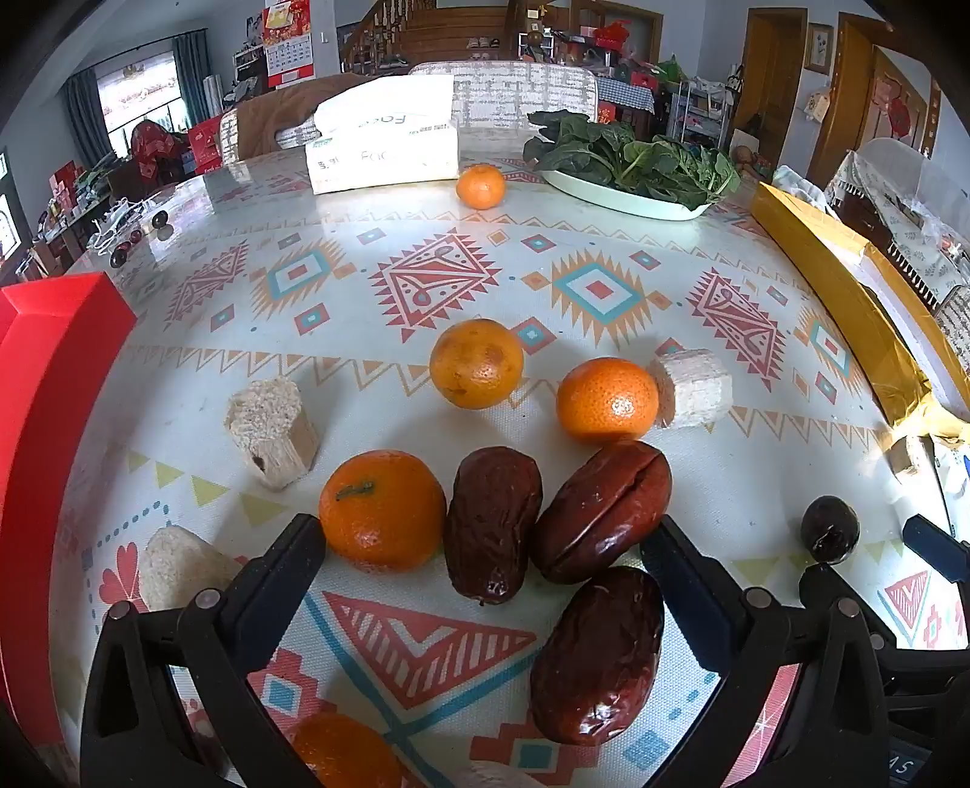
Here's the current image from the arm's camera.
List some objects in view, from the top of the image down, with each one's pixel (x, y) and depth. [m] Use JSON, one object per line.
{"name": "red box", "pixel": [607, 110], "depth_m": 1.430}
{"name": "green leafy vegetable", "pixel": [663, 168], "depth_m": 0.215}
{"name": "pale wooden block", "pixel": [695, 388], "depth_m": 0.117}
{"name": "pale wooden block", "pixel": [268, 420], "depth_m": 0.112}
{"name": "dried red date", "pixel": [496, 502], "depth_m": 0.094}
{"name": "dried red date", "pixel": [613, 502], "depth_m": 0.090}
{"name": "dried red date", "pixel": [594, 674], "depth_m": 0.067}

